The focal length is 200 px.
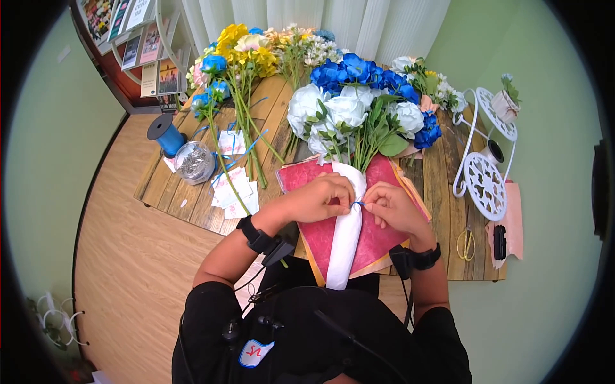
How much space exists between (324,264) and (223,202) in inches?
10.01

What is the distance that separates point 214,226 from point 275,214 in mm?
182

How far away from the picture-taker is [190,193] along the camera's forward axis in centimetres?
41.9

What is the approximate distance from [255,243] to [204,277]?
0.337ft

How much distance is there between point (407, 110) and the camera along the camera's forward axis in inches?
14.75

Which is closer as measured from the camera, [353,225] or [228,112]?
[353,225]

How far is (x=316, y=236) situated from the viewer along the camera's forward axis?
38.7cm

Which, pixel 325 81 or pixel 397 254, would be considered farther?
pixel 325 81

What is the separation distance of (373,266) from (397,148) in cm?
27.9

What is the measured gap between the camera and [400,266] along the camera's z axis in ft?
1.06

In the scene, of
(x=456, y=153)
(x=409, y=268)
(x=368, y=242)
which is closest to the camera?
(x=409, y=268)

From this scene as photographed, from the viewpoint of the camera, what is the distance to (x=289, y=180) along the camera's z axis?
0.42 metres

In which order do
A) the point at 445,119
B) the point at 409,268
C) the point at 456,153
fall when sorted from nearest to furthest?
1. the point at 409,268
2. the point at 456,153
3. the point at 445,119

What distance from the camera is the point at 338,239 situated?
35.8cm

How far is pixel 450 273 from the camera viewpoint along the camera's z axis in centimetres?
36.2

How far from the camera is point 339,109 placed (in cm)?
34.3

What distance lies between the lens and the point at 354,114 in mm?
338

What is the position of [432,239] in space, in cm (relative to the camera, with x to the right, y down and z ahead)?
(22.2, 8.7, 28.9)

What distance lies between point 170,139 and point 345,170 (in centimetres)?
45.7

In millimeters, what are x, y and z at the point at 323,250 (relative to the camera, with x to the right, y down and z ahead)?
(32, 120, 380)

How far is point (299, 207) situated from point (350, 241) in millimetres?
126

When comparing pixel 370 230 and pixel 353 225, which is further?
pixel 370 230

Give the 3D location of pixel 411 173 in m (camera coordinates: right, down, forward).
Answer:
(0.275, -0.045, 0.468)
